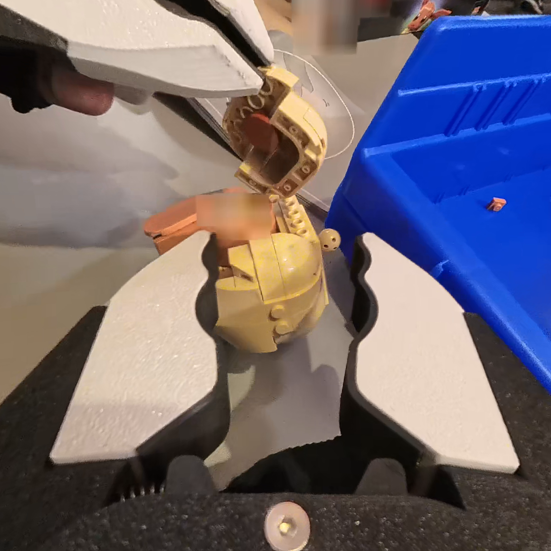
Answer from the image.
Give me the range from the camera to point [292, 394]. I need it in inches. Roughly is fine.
7 inches
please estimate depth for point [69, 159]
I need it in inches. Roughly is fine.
9 inches
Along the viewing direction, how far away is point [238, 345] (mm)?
150 millimeters
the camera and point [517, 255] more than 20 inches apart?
no
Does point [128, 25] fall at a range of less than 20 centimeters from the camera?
yes
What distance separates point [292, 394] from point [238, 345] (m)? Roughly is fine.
0.05 meters
